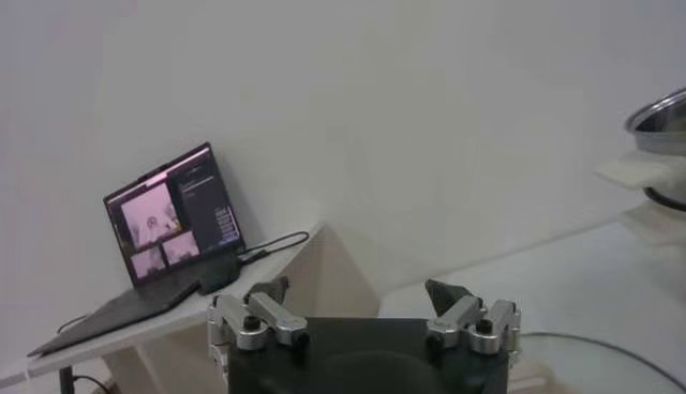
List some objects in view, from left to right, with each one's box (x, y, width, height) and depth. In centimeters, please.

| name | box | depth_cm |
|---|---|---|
| black laptop | [28, 143, 216, 212] | 86.0 |
| black cable | [239, 231, 71, 36] | 66.5 |
| metal pot lid | [625, 88, 61, 67] | 38.8 |

